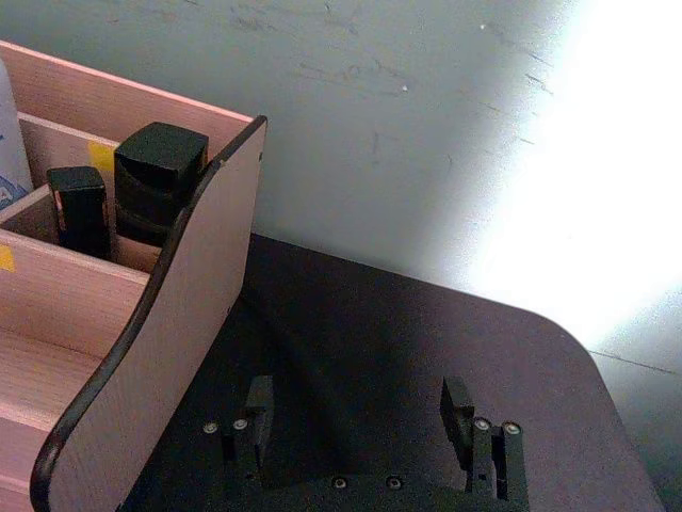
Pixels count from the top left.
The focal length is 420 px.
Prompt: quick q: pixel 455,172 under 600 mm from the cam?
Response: yes

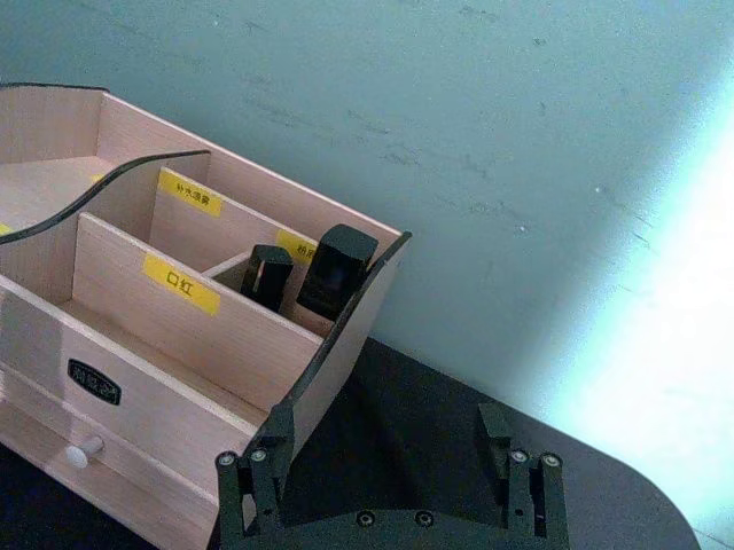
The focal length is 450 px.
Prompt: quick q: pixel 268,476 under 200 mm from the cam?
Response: yes

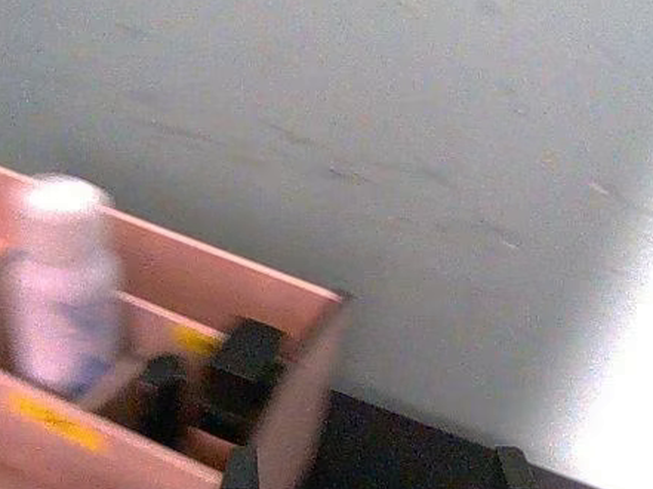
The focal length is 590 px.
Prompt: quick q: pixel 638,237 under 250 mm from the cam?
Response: no

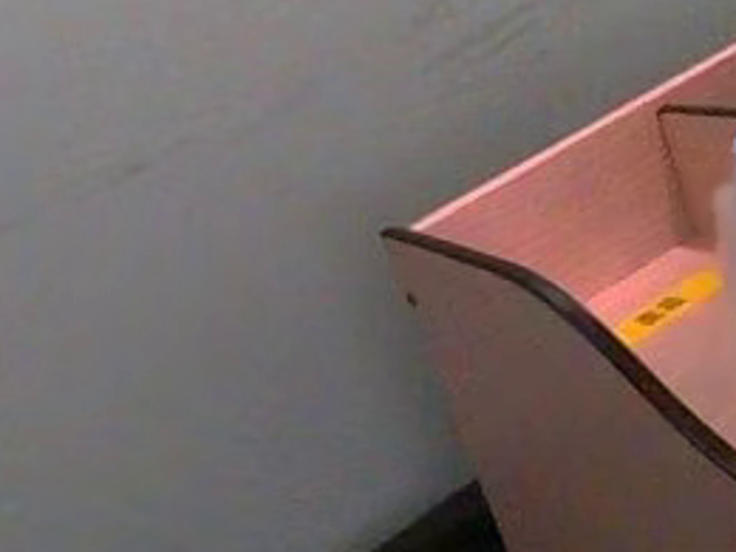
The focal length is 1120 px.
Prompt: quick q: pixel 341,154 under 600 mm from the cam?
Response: yes

